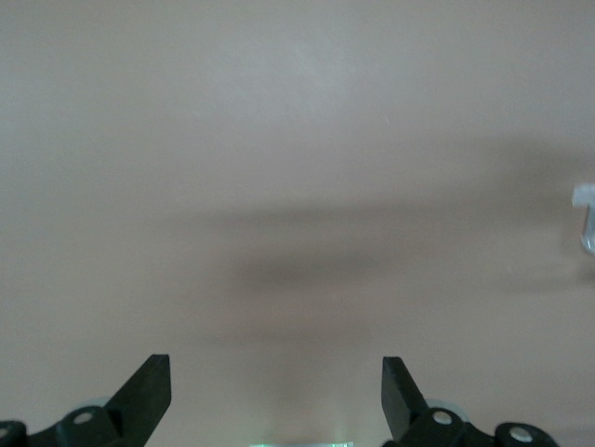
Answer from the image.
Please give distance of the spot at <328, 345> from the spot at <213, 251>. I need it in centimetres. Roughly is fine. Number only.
25

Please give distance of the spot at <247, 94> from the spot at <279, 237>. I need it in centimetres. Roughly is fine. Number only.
22

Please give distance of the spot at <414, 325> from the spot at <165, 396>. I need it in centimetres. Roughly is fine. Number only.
52

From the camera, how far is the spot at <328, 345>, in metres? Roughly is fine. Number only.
0.61

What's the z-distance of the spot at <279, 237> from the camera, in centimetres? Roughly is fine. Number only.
56

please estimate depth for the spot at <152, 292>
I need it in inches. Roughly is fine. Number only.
23

